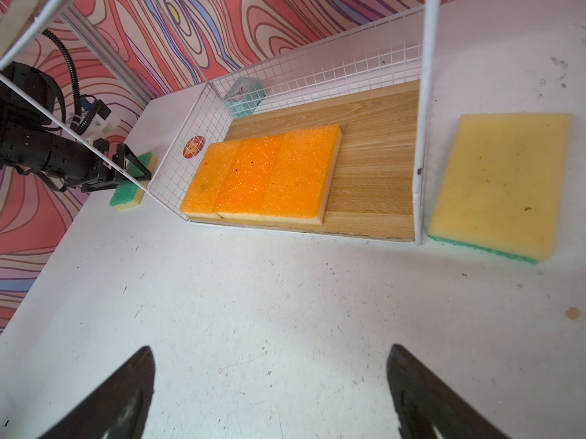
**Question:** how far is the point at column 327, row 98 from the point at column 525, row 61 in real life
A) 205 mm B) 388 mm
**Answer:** A

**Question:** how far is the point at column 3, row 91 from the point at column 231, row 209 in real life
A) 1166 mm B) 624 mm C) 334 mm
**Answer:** C

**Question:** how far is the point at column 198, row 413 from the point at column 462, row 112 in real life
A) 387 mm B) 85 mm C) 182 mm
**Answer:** A

